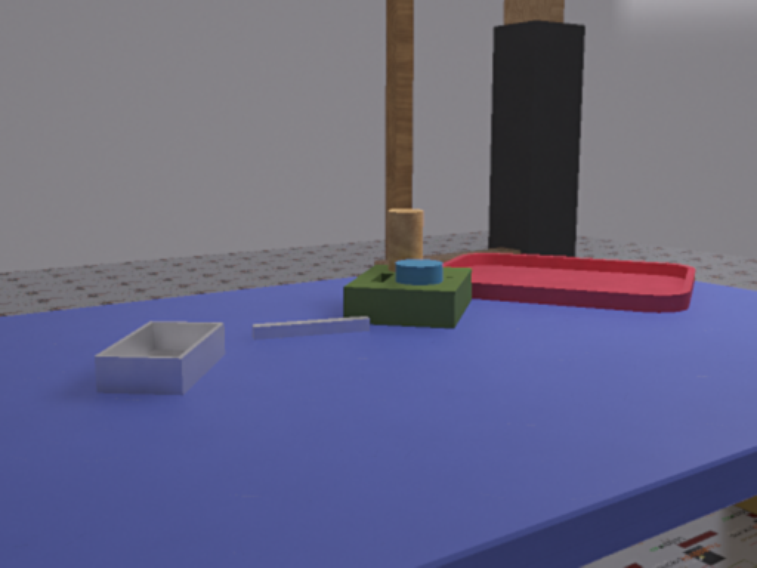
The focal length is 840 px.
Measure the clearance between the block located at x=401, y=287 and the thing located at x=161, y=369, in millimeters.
138 millimeters
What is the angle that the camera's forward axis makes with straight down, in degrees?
80 degrees
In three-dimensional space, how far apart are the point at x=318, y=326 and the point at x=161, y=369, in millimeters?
189 millimeters
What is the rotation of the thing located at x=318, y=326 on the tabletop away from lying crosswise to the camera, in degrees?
18 degrees
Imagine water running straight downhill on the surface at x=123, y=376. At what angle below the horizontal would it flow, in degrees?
90 degrees
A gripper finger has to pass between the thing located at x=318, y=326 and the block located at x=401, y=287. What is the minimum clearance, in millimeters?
15 millimeters
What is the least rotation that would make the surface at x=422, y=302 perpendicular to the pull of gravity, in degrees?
90 degrees
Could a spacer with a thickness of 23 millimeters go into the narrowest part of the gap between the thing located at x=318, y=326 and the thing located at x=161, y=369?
yep
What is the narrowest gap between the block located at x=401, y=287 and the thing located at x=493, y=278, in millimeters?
9 millimeters
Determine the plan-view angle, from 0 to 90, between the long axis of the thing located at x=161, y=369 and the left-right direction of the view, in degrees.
85 degrees
